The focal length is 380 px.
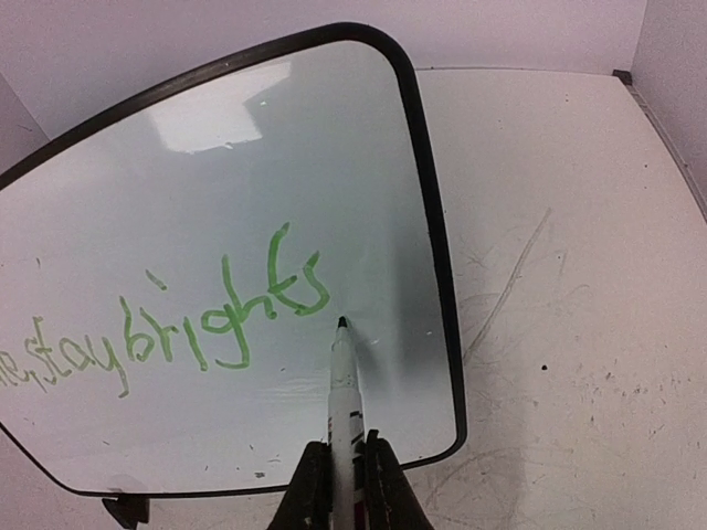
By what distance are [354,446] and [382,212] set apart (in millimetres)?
73

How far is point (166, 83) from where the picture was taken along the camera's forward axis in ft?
0.33

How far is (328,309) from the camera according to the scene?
0.455ft

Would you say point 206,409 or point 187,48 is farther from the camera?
point 187,48

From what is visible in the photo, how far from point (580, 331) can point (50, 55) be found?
0.89 m

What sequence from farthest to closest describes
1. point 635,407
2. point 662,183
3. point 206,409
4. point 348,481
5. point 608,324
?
1. point 662,183
2. point 608,324
3. point 635,407
4. point 206,409
5. point 348,481

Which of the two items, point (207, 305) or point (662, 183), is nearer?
point (207, 305)

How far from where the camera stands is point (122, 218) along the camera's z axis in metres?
0.12

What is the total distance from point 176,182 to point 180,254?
2.6 cm

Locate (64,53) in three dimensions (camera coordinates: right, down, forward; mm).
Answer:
(-517, -399, 488)

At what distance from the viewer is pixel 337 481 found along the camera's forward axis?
0.08m

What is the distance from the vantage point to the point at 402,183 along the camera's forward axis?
119 mm

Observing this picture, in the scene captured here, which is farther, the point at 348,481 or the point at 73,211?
the point at 73,211

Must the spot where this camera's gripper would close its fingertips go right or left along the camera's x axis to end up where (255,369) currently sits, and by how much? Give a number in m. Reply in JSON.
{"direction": "left", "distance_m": 0.039}

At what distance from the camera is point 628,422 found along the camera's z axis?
0.19 meters

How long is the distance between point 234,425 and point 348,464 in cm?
10.3

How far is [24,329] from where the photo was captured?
138 mm

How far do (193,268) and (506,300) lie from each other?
213mm

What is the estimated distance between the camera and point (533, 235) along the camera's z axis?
0.28 metres

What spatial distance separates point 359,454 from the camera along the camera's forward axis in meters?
0.08

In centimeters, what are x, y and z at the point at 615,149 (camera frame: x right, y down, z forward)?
(28.1, -12.5, 31.3)

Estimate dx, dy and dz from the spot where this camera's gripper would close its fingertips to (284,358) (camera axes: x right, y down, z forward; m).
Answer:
(-0.027, -0.016, 0.054)

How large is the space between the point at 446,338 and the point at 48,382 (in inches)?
7.92

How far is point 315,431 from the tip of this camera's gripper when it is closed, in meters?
0.08

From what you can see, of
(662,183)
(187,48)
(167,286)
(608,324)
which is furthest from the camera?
(187,48)

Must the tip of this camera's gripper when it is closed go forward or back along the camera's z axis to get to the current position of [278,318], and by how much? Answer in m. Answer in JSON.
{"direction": "forward", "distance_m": 0.046}

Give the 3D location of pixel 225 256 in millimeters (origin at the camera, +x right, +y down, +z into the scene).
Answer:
(-41, -5, 128)
